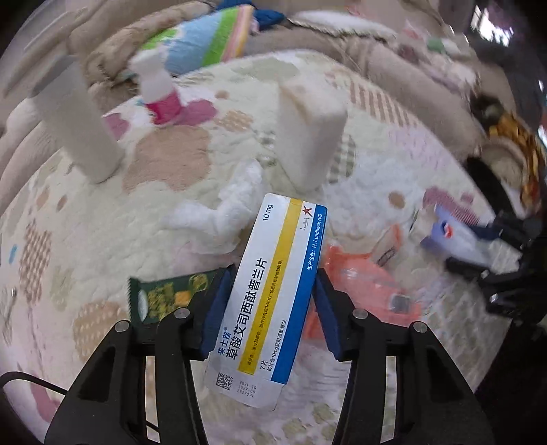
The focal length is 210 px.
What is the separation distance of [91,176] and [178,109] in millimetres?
145

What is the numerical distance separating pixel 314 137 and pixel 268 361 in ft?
0.451

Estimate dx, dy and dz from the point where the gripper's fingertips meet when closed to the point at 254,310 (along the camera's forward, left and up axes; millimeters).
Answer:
(-28, 8, -10)

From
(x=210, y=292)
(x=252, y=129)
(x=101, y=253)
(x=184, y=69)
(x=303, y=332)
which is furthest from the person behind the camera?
(x=184, y=69)

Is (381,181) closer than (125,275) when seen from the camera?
No

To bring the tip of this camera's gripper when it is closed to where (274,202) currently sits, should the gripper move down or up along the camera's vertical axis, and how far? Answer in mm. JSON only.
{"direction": "up", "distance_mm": 48}

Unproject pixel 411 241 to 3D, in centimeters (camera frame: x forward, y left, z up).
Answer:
(17.4, -13.9, -1.7)

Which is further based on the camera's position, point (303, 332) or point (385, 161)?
point (385, 161)

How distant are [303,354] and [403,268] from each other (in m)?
0.115

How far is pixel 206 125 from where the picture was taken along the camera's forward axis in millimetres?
237

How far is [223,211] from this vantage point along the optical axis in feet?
0.475

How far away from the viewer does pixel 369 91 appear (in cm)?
29.4

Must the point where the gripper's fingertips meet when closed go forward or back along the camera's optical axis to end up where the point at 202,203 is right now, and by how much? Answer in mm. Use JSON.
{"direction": "forward", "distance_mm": 57}

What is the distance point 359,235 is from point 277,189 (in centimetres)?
8.7

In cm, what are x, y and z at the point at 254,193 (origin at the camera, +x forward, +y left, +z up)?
(15.2, 1.2, 2.2)

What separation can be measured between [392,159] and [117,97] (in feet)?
3.053

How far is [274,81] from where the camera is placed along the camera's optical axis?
0.290 m

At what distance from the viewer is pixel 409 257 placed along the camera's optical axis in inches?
6.57

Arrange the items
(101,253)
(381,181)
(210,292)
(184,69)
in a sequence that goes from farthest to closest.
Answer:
(184,69) → (381,181) → (101,253) → (210,292)

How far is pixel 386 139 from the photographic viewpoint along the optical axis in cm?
23.6

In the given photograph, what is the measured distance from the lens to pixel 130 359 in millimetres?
52

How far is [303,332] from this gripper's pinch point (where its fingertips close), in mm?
50

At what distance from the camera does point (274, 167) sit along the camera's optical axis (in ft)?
0.676

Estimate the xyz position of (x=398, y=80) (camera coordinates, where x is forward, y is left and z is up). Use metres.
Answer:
(0.657, -0.580, 0.648)

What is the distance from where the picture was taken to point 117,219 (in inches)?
7.06

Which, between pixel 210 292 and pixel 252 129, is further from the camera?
pixel 252 129

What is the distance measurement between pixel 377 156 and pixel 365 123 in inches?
2.63
